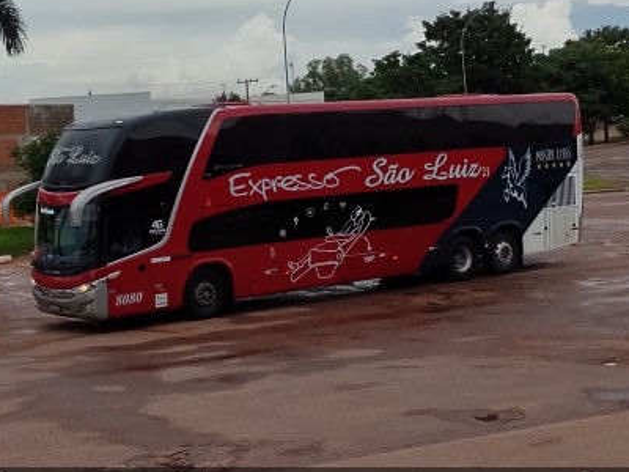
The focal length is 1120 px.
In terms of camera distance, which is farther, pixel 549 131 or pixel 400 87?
pixel 400 87

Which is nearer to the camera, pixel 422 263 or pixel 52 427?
pixel 52 427

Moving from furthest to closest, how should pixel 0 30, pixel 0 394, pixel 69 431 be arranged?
pixel 0 30 > pixel 0 394 > pixel 69 431

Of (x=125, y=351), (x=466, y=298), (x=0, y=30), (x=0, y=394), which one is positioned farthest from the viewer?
(x=0, y=30)

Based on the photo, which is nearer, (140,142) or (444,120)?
(140,142)

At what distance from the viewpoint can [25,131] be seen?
60522 mm

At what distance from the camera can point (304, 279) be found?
20.9m

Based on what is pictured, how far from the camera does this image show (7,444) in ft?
34.6

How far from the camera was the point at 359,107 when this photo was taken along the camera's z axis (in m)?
21.2

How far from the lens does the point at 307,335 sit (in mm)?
17071

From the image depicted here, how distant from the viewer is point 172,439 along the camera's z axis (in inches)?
411

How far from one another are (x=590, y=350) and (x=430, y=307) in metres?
5.60

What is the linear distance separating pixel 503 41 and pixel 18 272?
50.3m

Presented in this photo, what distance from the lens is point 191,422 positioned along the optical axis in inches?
438

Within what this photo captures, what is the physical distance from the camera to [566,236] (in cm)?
2486

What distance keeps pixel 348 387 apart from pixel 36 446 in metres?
3.65

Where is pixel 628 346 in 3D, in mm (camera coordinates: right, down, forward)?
(3986, 1410, 14368)

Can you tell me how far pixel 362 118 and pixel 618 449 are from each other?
13087 mm

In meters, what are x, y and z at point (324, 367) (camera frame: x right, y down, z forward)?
(0.13, 1.65, 14.02)

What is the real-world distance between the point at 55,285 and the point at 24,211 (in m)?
22.1

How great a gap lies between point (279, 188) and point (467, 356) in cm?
704

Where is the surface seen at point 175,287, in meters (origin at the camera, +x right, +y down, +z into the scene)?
(-2.41, 0.89, 19.32)

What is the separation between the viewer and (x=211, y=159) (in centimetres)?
1952
